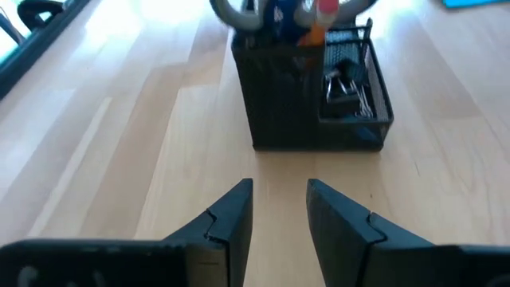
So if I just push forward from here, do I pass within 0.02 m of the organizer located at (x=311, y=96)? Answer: No.
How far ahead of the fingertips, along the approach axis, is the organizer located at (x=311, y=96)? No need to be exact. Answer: Approximately 8 cm.
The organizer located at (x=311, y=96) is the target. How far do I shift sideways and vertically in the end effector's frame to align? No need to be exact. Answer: 3 cm right; 3 cm up.
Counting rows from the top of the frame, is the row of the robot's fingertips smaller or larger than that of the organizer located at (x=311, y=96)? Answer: Larger.
